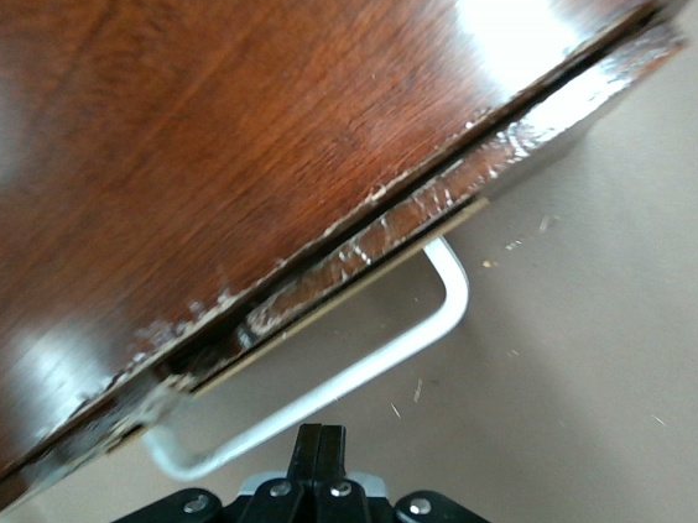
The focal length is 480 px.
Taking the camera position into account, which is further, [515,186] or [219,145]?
[515,186]

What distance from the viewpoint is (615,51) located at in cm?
11.7

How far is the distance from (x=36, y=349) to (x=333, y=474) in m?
0.119

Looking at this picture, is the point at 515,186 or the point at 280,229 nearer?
the point at 280,229

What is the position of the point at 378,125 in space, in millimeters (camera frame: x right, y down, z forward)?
(7, -35, 124)

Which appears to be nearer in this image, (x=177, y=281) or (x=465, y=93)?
(x=465, y=93)

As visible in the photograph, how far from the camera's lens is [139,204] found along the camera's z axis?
150 mm

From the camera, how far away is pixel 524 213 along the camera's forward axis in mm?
311

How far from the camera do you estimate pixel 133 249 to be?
152 millimetres

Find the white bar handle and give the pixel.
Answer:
(371, 361)

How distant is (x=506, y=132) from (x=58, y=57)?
0.141 m

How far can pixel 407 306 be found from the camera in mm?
341

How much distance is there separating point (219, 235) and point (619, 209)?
25.7cm

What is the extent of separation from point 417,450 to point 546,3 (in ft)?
1.018

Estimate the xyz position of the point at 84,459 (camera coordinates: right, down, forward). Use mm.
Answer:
(-111, 83, 197)

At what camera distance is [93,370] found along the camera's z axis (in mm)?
163

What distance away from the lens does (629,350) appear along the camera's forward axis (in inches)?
11.76

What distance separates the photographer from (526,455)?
0.324 metres
